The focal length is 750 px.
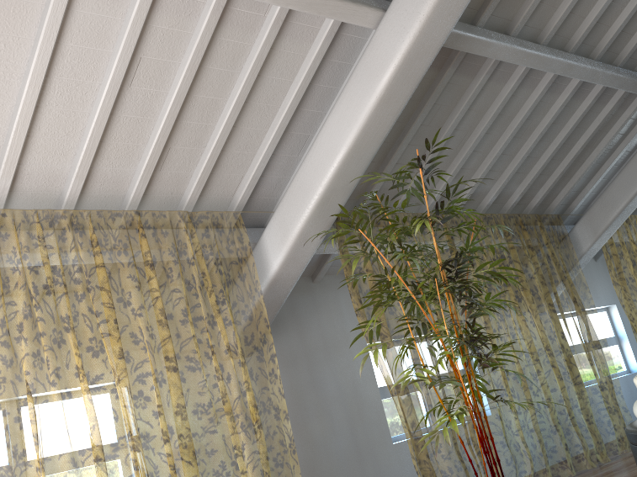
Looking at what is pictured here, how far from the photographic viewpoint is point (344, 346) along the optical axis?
6801mm

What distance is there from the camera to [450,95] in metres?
5.95

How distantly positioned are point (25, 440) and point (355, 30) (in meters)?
8.09

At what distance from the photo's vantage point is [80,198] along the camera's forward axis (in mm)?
4780

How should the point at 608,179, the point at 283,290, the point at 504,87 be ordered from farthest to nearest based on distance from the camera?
the point at 608,179, the point at 504,87, the point at 283,290

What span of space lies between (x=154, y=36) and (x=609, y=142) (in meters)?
5.41

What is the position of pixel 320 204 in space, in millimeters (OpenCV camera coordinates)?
(12, -231, 5108)

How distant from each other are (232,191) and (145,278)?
5692 mm

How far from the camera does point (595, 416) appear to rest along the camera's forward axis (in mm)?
11332

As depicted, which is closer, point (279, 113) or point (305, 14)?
point (305, 14)

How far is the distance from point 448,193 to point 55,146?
237cm

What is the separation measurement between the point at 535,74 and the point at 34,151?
13.6 feet

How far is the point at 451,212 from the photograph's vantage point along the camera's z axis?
4.74 m

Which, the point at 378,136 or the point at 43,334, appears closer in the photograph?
the point at 378,136

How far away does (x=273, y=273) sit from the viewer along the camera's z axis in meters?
5.45

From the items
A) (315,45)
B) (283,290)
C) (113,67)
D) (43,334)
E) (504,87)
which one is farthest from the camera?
(43,334)

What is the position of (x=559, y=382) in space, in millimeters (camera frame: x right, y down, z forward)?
(4490, 2683, 13875)

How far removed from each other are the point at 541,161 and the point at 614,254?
1205 cm

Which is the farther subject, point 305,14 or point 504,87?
point 504,87

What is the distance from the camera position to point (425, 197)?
4725 mm

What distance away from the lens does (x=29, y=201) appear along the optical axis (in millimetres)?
4590

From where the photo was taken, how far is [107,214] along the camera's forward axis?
1086 cm

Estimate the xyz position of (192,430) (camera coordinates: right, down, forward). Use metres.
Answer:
(-1.55, 2.35, 9.25)
